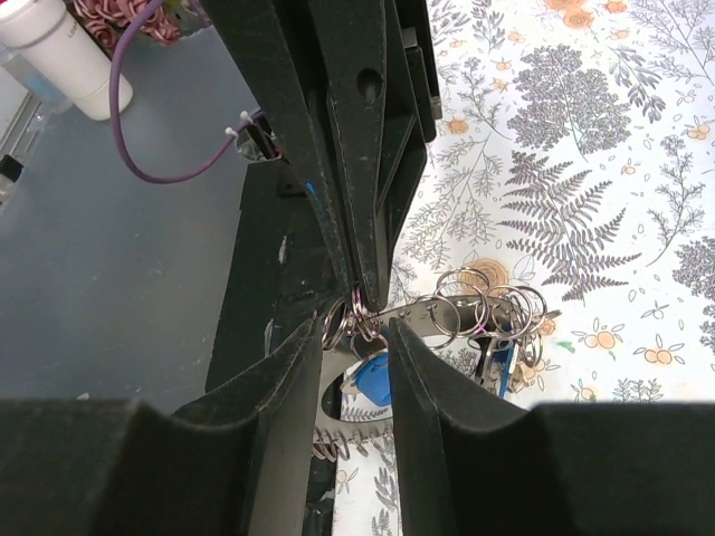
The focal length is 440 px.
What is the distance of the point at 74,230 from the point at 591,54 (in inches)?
24.21

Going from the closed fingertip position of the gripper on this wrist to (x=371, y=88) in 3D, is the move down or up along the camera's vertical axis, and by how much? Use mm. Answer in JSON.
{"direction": "up", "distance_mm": 78}

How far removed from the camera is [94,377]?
421 mm

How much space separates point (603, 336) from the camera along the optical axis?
1.036ft

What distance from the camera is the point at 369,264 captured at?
0.513ft

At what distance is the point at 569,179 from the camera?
0.382 m

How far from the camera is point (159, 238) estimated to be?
0.484m

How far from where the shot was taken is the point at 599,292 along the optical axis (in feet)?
1.086

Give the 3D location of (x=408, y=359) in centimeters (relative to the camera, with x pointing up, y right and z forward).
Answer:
(-2.1, 1.2, 10.5)

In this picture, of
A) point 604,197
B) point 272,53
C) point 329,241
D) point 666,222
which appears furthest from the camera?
point 604,197

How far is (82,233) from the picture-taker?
1.718 ft

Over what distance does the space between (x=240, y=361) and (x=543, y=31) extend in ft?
1.524

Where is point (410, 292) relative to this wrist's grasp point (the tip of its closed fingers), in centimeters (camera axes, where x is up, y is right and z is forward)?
(0.3, 4.6, 22.3)

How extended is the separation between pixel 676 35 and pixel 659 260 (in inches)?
10.05

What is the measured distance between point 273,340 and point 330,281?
72mm

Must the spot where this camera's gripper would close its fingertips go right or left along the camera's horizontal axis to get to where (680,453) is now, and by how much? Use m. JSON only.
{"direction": "right", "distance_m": 0.025}

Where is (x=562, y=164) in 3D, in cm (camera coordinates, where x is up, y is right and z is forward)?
(9.7, 18.3, 39.0)

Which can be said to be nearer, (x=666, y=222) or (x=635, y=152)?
(x=666, y=222)

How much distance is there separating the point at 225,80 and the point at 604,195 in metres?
0.487

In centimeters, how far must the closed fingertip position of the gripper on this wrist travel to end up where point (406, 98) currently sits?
9.0

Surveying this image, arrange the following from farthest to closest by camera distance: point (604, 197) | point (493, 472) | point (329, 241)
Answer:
point (604, 197)
point (329, 241)
point (493, 472)

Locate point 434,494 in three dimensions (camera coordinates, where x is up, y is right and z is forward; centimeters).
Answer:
(-3.1, 1.1, 6.2)

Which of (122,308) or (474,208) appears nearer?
(474,208)

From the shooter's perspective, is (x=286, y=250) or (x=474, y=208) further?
(x=286, y=250)

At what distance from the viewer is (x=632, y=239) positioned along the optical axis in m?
0.343

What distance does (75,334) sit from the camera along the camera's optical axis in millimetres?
453

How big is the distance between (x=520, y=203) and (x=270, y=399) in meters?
0.352
